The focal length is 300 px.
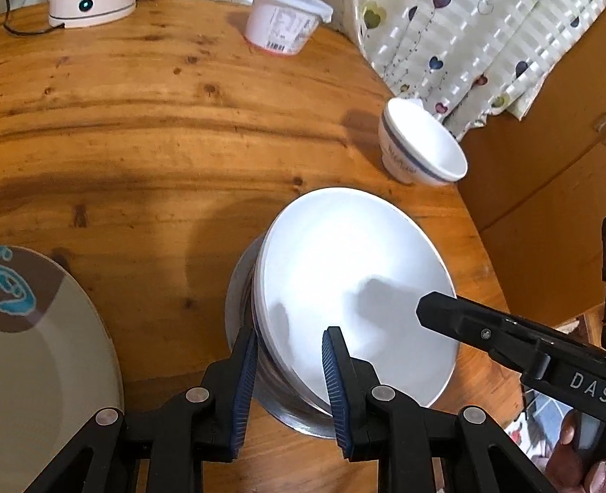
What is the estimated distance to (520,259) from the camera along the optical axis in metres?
0.818

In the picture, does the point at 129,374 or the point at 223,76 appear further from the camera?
the point at 223,76

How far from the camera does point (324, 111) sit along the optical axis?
336 millimetres

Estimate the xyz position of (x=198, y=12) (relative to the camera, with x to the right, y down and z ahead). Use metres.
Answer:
(-0.164, -0.389, 0.370)

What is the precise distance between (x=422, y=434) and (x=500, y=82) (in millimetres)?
1009

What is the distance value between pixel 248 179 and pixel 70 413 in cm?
20.4

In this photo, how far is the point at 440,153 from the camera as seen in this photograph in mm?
327

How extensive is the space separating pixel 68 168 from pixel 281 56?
32.8 cm

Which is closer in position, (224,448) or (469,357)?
(224,448)

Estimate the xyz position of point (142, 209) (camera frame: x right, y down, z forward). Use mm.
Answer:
(-109, -26, 185)

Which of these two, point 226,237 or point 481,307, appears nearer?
point 481,307

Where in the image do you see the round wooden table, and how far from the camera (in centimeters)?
[132, 125], 21.3 centimeters

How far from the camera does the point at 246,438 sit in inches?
5.78

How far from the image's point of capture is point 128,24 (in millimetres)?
287

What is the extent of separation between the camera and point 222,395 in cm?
7.9

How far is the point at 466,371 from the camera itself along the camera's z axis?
24.4 centimetres

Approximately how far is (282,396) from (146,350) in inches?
3.29

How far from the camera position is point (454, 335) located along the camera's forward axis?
131 mm
